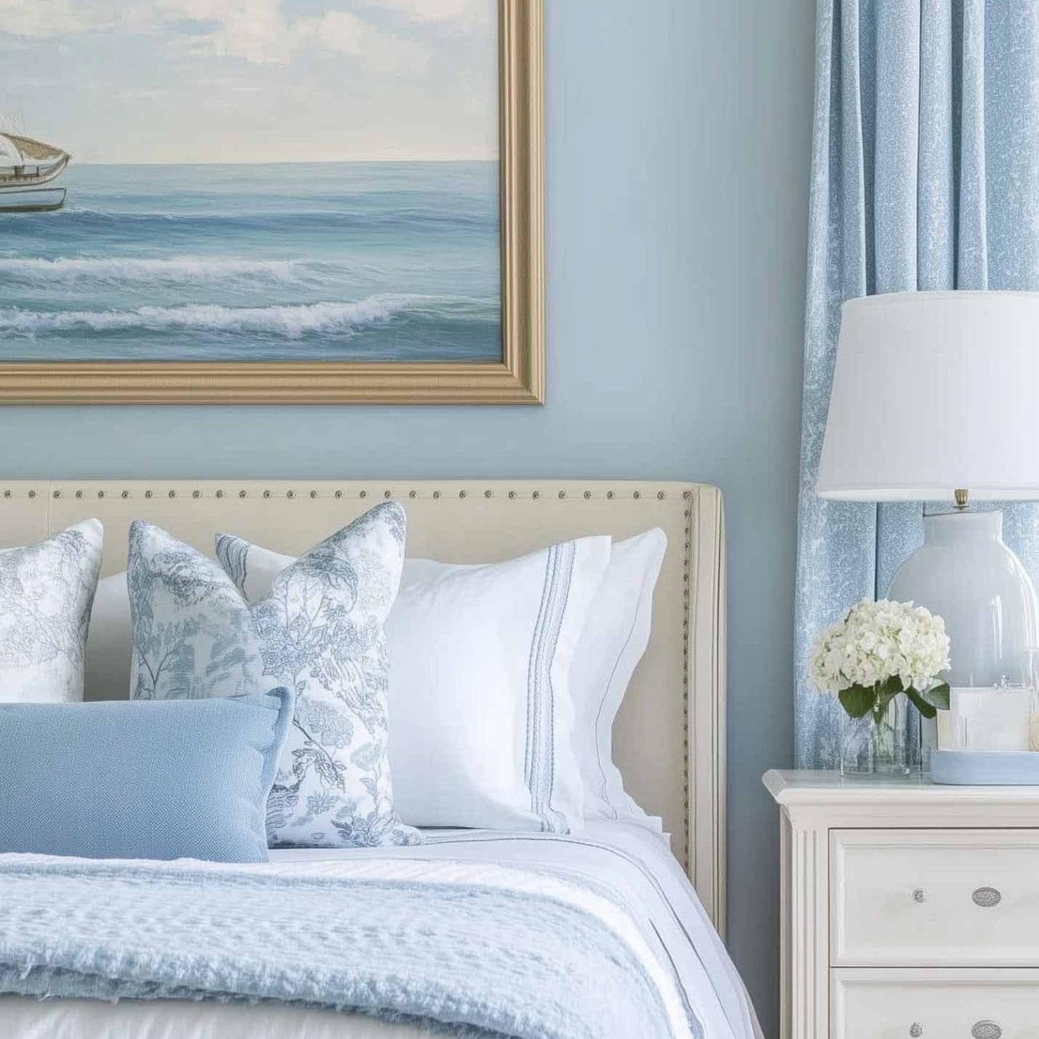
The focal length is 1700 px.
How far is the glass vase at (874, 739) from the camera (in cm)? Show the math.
Opposite edges: (841, 739), (922, 740)
True size ≈ 12.3 cm
Size in the image = √((922 − 841)² + (740 − 739)²) = 81 px
Distance = focal length × true size / size in the image = 1700 × 12.3 / 81 = 258.1 cm
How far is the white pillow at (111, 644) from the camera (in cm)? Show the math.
Opposite edges: (110, 576), (106, 700)
True size ≈ 18.5 cm
Size in the image = √((110 − 106)² + (700 − 576)²) = 124 px
Distance = focal length × true size / size in the image = 1700 × 18.5 / 124 = 253.6 cm
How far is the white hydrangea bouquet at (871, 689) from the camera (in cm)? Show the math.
Opposite edges: (876, 600), (876, 767)
True size ≈ 23.4 cm
Size in the image = 767 − 600 = 167 px
Distance = focal length × true size / size in the image = 1700 × 23.4 / 167 = 238.2 cm
